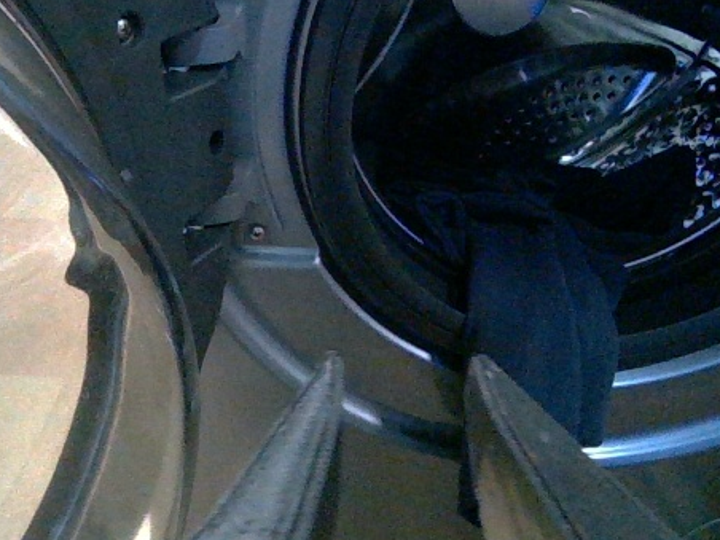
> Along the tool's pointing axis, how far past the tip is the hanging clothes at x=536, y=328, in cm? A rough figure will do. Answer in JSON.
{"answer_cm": 26}
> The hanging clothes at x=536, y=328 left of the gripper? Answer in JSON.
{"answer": false}
